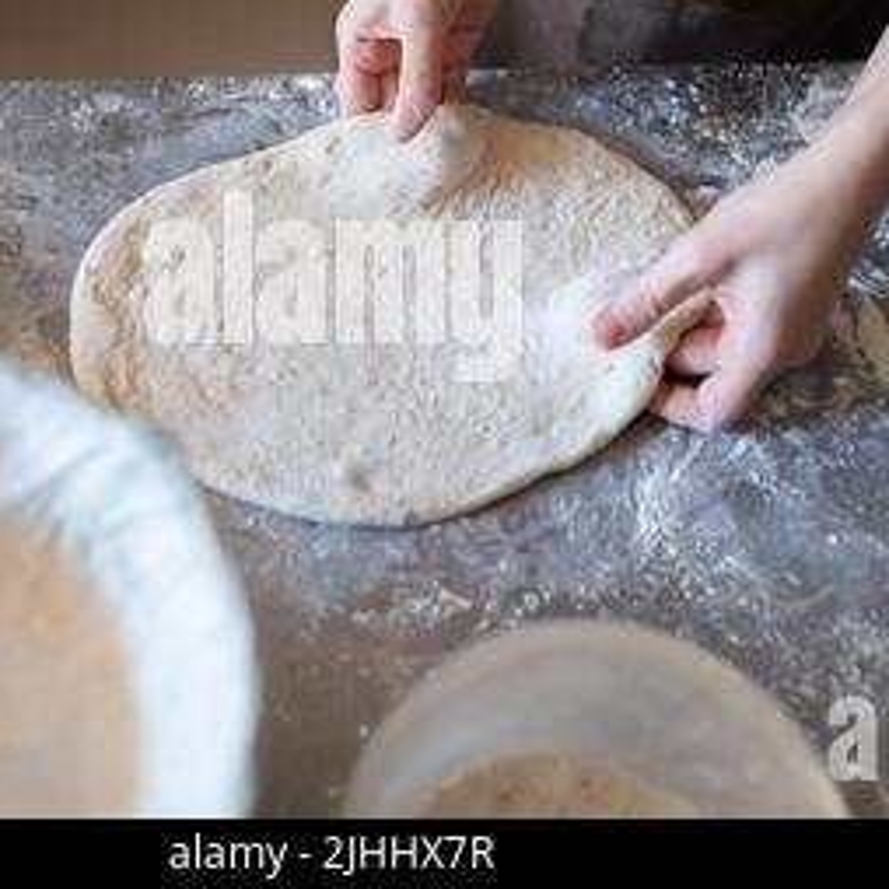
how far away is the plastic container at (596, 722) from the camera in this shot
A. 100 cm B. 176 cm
A.
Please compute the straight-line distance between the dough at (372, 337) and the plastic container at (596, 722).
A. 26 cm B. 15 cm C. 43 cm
A.
